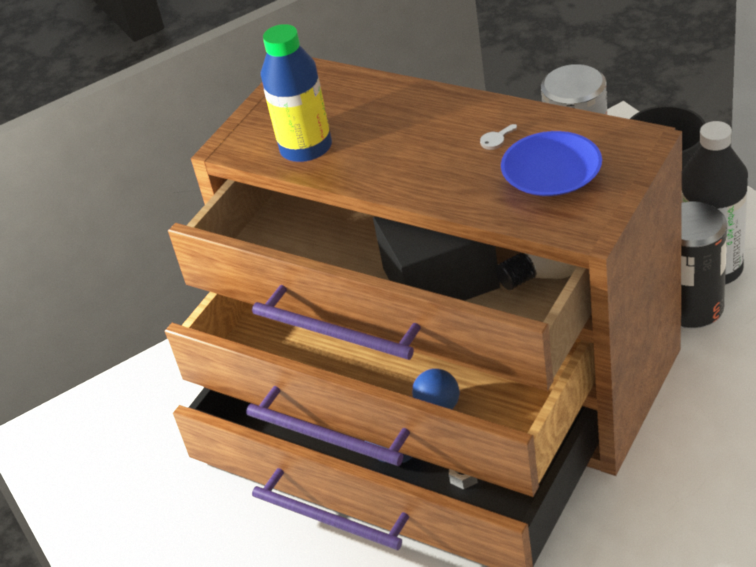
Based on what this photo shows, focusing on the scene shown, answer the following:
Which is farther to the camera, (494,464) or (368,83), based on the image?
(368,83)

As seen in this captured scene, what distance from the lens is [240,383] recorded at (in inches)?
49.83

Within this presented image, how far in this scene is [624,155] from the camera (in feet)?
3.904

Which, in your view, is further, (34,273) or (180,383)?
(34,273)

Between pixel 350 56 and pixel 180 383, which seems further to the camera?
pixel 350 56

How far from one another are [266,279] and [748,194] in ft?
2.044

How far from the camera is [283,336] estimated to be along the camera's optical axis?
1337 mm

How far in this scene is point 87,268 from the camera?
1.840 m

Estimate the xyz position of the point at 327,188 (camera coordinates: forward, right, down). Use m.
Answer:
(1.218, -0.045, -0.085)

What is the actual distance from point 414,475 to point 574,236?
1.015 ft

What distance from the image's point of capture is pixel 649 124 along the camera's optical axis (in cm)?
121.7

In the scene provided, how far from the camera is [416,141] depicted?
1248 mm

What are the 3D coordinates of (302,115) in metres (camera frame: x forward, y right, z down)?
(1.216, -0.068, -0.150)

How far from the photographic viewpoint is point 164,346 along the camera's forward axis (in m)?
1.505

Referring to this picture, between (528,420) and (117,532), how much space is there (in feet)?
1.377

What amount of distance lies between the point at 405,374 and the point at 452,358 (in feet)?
0.422

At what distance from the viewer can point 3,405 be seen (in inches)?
74.35
